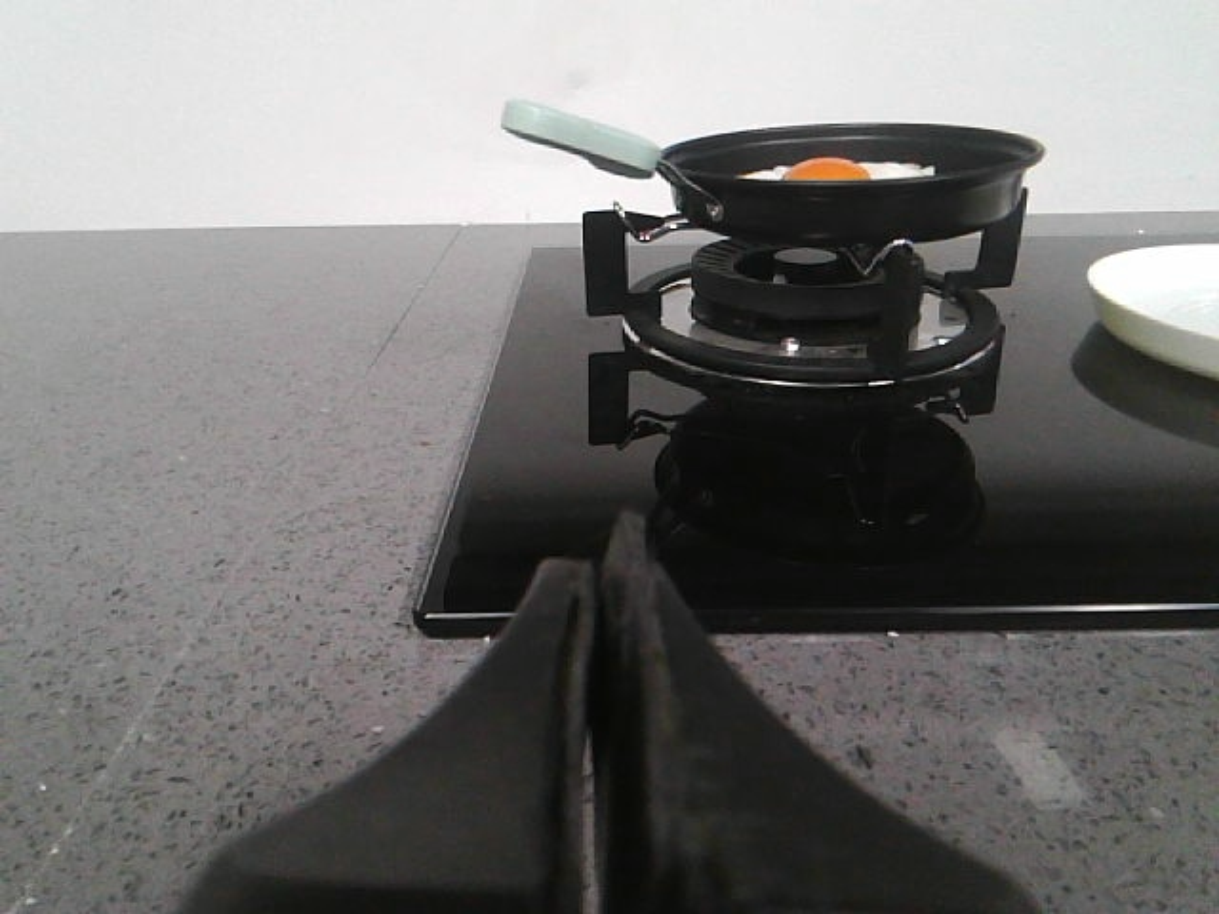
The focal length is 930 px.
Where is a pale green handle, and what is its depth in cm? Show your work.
Pixel: (616, 151)
Opposite edges: (504, 113), (656, 164)
Size in the image = √((656 - 504)² + (164 - 113)²) = 160 px
True size ≈ 6.1 cm
Distance from the camera = focal length · true size / size in the image = 930 · 6.1 / 160 = 35.5 cm
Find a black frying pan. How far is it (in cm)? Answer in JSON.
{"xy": [972, 191], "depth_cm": 36.5}
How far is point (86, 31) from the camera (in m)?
0.657
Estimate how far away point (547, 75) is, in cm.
67.4
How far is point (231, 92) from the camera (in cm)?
67.6
